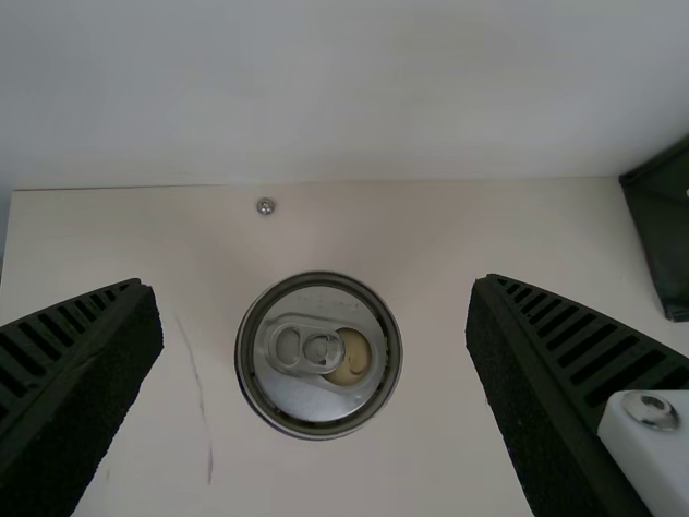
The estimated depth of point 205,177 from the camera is 29.7cm.
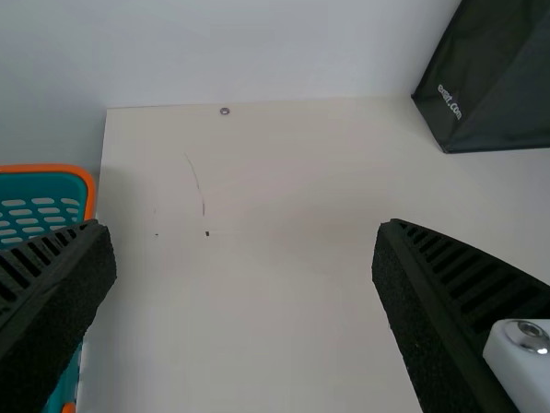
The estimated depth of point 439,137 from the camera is 53.7cm.
